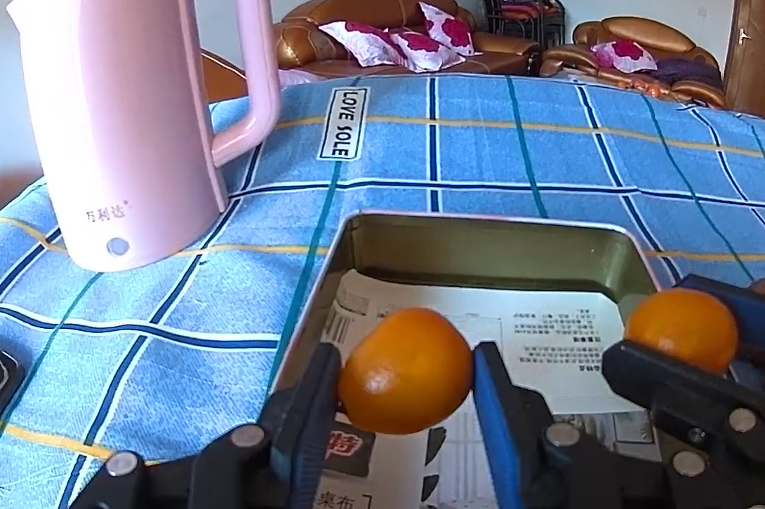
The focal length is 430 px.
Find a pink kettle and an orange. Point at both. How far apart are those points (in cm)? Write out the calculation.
Pink kettle: pixel (130, 153), depth ≈ 22.3 cm
Orange: pixel (408, 375), depth ≈ 10.3 cm
Gap across the image ≈ 19.3 cm
Depth gap = 22.3 − 10.3 = 12.0 cm
Distance = √(gap across the image² + depth gap²) = √(19.3² + 12.0²) = 22.7 cm
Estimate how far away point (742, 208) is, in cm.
30.8
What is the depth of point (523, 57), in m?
2.990
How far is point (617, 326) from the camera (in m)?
0.203
